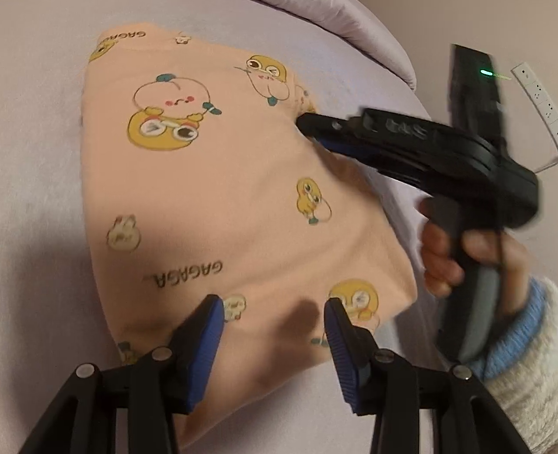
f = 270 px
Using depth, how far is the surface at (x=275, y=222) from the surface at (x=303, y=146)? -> 0.068 m.
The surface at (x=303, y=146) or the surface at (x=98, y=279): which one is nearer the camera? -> The surface at (x=98, y=279).
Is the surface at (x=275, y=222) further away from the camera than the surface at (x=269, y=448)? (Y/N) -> Y.
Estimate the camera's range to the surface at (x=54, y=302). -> 0.071 m.
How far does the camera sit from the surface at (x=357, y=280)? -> 0.158 m.
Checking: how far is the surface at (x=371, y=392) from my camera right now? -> 0.064 m.
